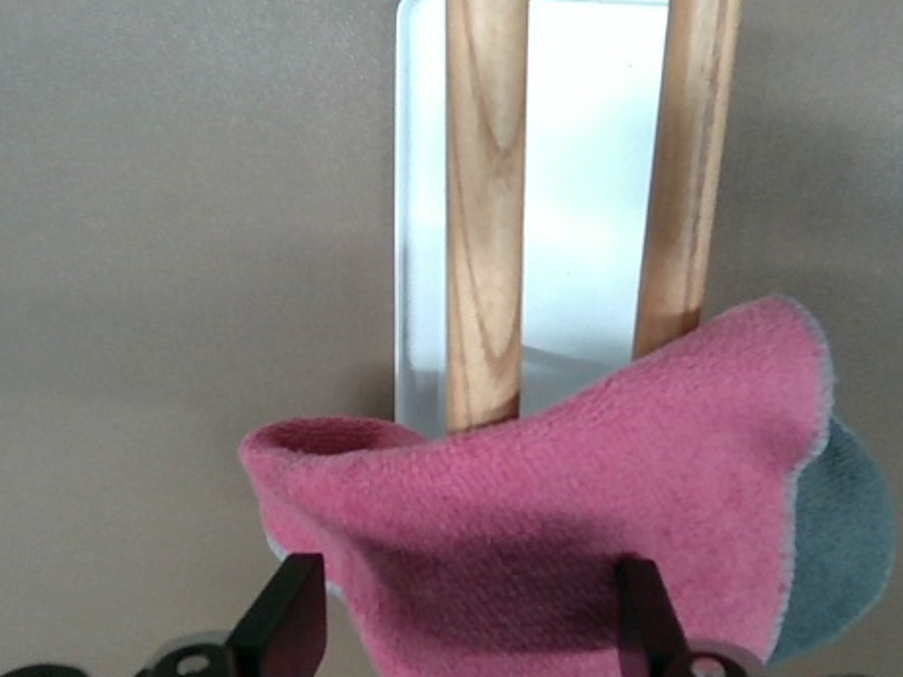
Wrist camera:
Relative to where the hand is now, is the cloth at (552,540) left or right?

right

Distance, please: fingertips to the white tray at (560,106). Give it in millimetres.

169 millimeters

